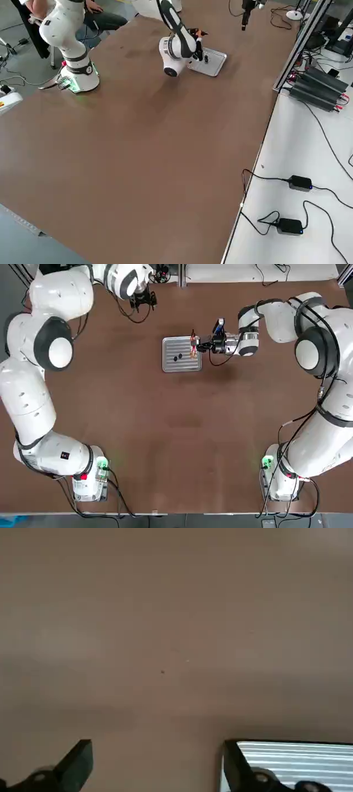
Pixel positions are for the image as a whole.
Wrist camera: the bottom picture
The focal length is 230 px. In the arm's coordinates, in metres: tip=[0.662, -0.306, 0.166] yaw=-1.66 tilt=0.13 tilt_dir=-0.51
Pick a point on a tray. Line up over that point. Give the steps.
Tray: at (301, 760)
Going straight down, the gripper lands at: (161, 704)
Gap right in the picture ≈ 0.205 m
Gap up in the picture ≈ -0.086 m
Picture right, in the arm's axes = (cos(yaw), sin(yaw)) = (cos(-1.66), sin(-1.66)) = (-0.089, -0.996)
Picture up, in the arm's axes = (-sin(yaw), cos(yaw)) = (0.996, -0.089)
Move = gap right × picture right + gap up × picture up = 0.205 × (-0.089, -0.996) + (-0.086) × (0.996, -0.089) = (-0.104, -0.197) m
New position = tip + move = (0.662, -0.306) + (-0.104, -0.197) = (0.558, -0.503) m
Length of the move = √((-0.104)² + (-0.197)²) = 0.223 m
Lined up already (within 0.02 m)? 0.223 ≥ 0.02, so no
